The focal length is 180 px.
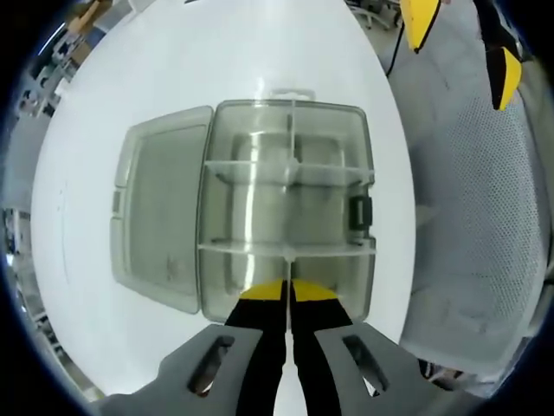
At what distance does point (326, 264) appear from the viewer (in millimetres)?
152

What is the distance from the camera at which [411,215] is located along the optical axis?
0.162 metres

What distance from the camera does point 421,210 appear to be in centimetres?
17.0

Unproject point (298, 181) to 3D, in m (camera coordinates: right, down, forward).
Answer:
(0.011, -0.016, 0.151)

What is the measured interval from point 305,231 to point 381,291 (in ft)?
0.335

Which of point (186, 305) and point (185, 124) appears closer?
point (186, 305)

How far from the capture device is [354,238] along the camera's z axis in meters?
0.136

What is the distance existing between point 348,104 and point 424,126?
0.342 ft

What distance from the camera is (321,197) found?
0.161 meters

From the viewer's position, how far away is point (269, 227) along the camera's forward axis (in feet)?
0.511

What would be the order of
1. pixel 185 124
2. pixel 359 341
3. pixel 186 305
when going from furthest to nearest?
pixel 185 124, pixel 186 305, pixel 359 341

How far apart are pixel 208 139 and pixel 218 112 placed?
0.080 ft

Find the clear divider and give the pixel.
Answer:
[287,250]

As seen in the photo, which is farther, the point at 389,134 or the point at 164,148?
the point at 389,134

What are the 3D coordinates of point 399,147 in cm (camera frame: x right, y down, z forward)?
(12.9, -6.0, 17.2)

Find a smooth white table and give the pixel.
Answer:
(95,104)

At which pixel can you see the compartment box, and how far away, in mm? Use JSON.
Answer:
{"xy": [286, 208], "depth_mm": 159}

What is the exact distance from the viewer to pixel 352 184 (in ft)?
0.474

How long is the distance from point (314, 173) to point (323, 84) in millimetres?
131

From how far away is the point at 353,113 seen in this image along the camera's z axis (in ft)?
0.406
